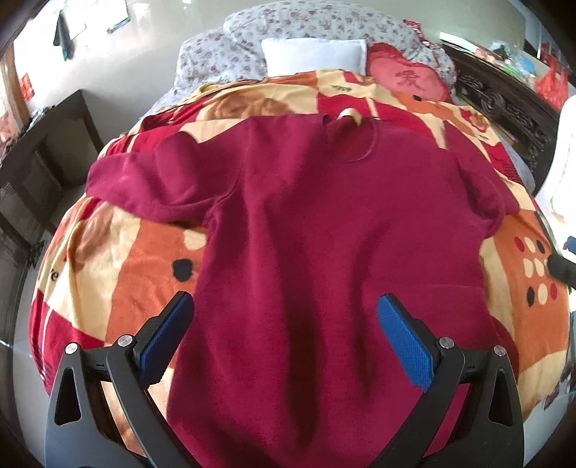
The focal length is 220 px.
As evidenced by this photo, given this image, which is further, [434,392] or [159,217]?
[159,217]

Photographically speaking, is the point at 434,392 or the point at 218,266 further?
the point at 218,266

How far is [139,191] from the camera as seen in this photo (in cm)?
26.9

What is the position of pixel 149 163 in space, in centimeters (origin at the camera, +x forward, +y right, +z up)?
(30.6, -22.6, 12.0)

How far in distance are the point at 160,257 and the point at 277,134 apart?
230 millimetres

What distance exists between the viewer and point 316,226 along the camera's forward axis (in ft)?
0.798

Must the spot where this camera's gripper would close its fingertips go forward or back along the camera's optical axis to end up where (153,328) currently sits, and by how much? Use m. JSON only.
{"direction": "back", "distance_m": 0.057}

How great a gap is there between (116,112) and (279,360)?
176.5 centimetres

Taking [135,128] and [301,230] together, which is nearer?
[301,230]

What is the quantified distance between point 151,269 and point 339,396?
239 millimetres

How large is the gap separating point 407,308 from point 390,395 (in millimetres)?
83

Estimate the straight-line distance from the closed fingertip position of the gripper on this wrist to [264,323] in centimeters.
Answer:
6.9

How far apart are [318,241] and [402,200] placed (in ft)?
0.412

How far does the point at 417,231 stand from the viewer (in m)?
0.229

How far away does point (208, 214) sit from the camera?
0.247m

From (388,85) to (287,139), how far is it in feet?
2.324

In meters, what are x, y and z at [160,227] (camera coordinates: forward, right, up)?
(0.258, -0.163, 0.011)

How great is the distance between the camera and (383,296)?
0.340 feet

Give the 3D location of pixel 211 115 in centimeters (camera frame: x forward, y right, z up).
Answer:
(38.3, -14.9, 24.3)

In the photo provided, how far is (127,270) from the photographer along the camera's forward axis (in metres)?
0.223

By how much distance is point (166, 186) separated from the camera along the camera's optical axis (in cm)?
27.5

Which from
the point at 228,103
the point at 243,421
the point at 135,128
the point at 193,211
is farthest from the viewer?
the point at 135,128

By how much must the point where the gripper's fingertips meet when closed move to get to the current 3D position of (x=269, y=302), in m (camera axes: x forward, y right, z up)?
(0.060, -0.014, -0.025)

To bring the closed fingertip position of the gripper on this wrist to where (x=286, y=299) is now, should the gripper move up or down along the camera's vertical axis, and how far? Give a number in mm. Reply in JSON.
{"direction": "down", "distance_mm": 22}

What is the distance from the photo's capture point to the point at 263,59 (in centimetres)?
68.3

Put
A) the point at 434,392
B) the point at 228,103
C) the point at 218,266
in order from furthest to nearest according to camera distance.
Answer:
the point at 228,103, the point at 218,266, the point at 434,392

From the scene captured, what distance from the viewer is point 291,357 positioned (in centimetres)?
16.4
